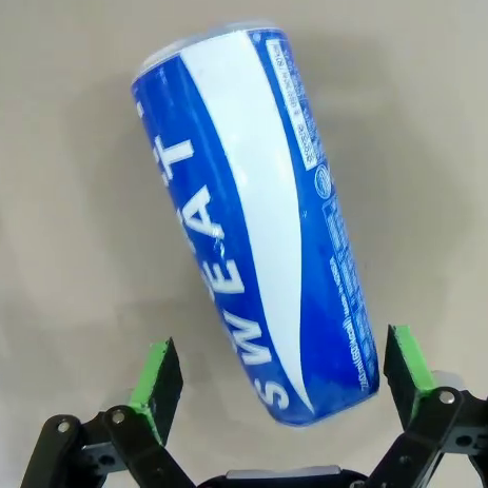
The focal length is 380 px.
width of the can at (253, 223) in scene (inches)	1.7
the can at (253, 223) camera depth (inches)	3.9
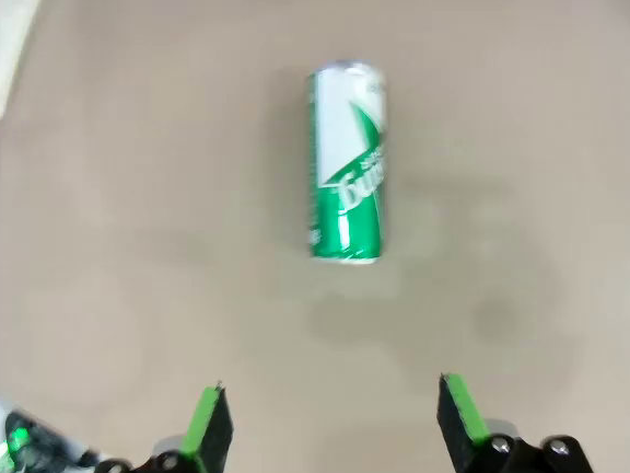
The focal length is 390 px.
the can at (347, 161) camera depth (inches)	9.5
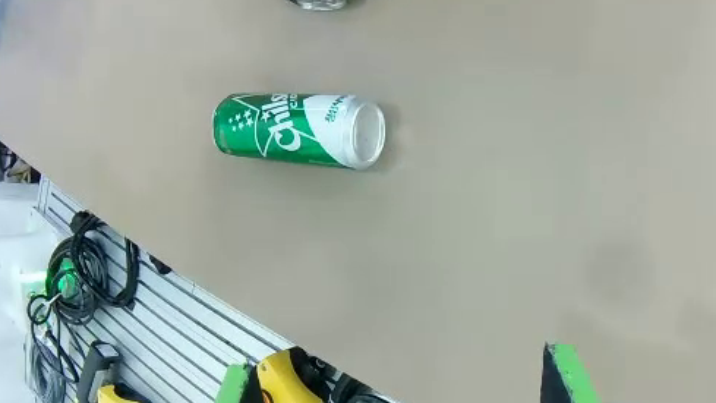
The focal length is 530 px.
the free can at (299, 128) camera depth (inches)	14.2
